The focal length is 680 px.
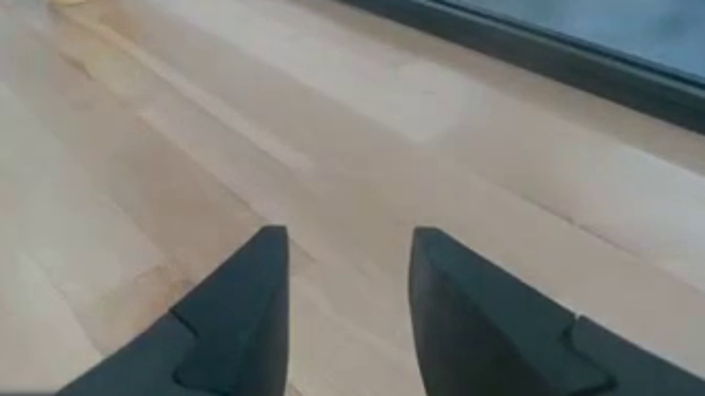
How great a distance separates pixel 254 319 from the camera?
7.3 centimetres

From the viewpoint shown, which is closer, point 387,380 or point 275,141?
point 387,380

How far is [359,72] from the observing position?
433 mm

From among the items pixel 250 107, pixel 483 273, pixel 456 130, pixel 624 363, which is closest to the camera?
pixel 624 363

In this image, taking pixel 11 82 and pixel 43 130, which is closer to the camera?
pixel 43 130

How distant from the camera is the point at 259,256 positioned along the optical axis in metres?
0.092

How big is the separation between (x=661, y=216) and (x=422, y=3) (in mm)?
234

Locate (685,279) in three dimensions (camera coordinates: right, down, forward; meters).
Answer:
(0.130, 0.031, 0.282)

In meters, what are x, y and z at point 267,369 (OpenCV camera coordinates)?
(-0.010, 0.019, 0.077)

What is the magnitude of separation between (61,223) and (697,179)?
30.4 centimetres

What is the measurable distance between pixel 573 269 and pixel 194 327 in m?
0.244

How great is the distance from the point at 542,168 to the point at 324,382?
0.161m

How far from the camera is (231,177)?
351 millimetres

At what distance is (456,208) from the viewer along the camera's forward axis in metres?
0.323

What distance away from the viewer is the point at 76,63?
469 millimetres

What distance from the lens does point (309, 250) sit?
1.003 ft

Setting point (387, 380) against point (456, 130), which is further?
point (456, 130)

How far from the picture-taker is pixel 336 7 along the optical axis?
20.22 inches

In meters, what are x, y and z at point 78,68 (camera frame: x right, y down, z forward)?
(-0.194, -0.092, 0.462)

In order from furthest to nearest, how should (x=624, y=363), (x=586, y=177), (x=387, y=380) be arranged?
(x=586, y=177), (x=387, y=380), (x=624, y=363)

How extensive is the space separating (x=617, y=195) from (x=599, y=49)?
0.115 meters

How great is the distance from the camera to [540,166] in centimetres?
34.5

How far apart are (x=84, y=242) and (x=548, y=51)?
281mm
